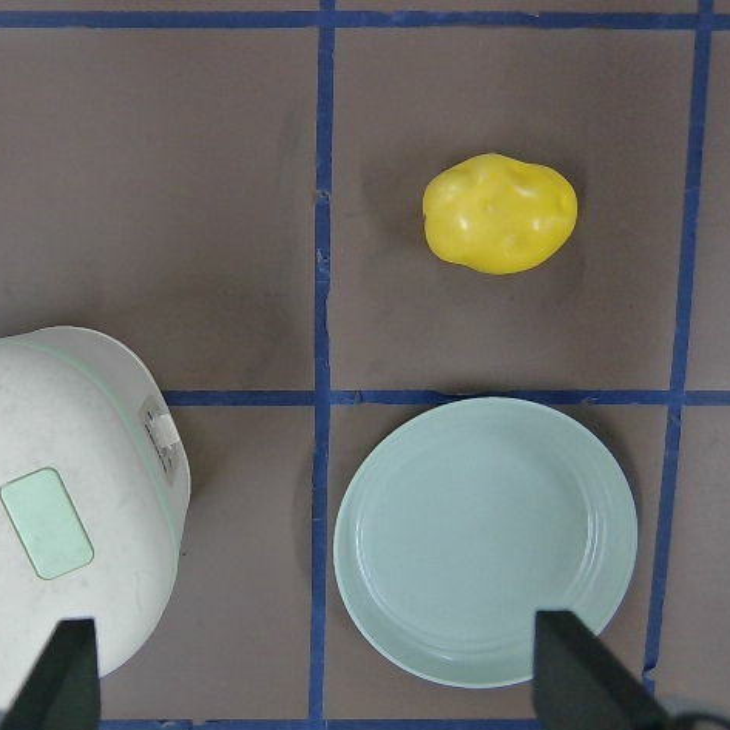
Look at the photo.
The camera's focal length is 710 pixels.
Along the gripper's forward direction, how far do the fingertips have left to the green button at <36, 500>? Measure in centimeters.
~13.8 cm
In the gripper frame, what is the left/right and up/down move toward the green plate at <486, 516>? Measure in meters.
0.144 m right, 0.073 m down
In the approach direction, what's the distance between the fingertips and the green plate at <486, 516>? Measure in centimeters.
~32.5 cm
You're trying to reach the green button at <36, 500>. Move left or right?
Left
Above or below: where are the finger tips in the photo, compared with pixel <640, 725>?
Above
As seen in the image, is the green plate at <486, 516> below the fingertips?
No
